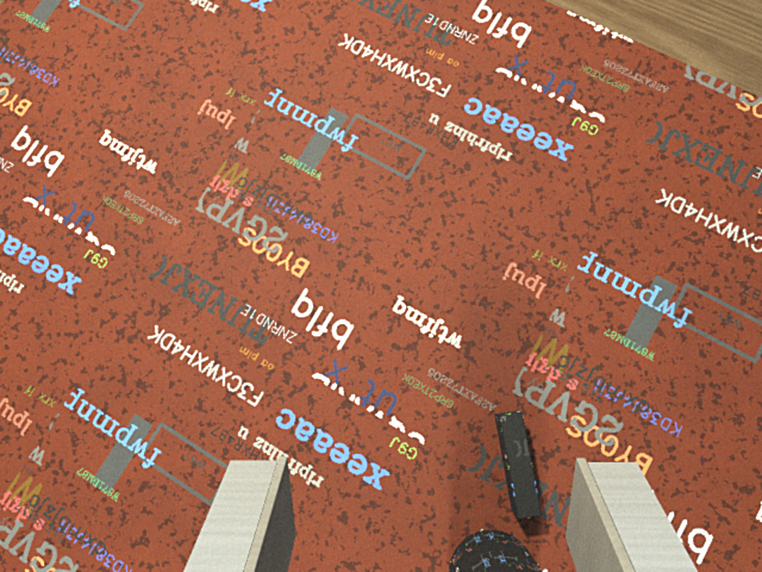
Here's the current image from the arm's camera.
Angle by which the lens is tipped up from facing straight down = 12°
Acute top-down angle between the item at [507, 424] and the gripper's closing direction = 82°
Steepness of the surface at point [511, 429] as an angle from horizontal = 0°
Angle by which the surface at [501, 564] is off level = 90°
